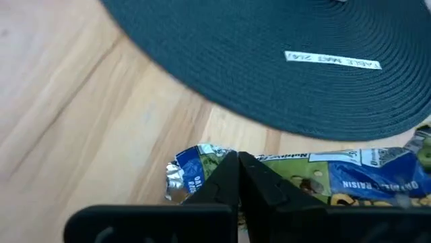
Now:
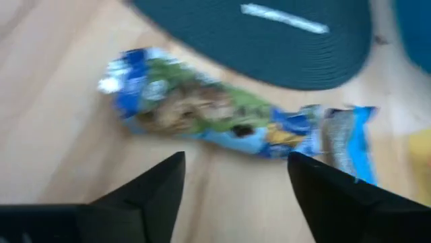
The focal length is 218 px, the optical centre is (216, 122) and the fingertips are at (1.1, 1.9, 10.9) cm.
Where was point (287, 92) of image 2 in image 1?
[345, 146]
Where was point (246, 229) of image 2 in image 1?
out of view
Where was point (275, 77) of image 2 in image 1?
[326, 131]
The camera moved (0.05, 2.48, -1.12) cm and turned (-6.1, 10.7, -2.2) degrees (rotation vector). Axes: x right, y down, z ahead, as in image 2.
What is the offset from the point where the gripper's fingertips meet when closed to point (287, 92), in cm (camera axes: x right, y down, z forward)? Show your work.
In image 1: (345, 146)
Lens distortion: small
Without the rotation = (345, 146) rotated by (6.1, -10.7, 2.2) degrees = (294, 125)
Shift in y = 125 - 92 = 33 px
Pixels from centre = 125 - 122 = 3 px
Depth = (focal length · move down - pixels from centre · move ahead) / shift = (218 · 2.48 - 3 · (-1.12)) / 33 = (540.64 - (-3.36)) / 33 = 544 / 33 = 16.5 cm
Right of the camera = (x - centre x) · depth / focal length = (287 - 216) · 16.5 / 218 = 5.4 cm
Down from the camera = (y - centre y) · depth / focal length = (92 - 122) · 16.5 / 218 = -2.3 cm
Offset = (right, down, depth) - fingertips = (5.4, -2.3, 16.5) - (1.1, 1.9, 10.9) = (4.3, -4.2, 5.6) cm
Would the fingertips close on that exact spot? no
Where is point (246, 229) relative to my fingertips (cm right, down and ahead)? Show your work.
In image 1: out of view, so can't triangulate
Depth by eye ≈ 11.8 cm
Right of the camera = (x - centre x) · depth / focal length = (246 - 216) · 11.8 / 218 = 1.6 cm
Down from the camera = (y - centre y) · depth / focal length = (229 - 122) · 11.8 / 218 = 5.8 cm
Offset = (right, down, depth) - fingertips = (1.6, 5.8, 11.8) - (1.1, 1.9, 10.9) = (0.5, 3.9, 0.9) cm
Would the fingertips close on that exact spot? no
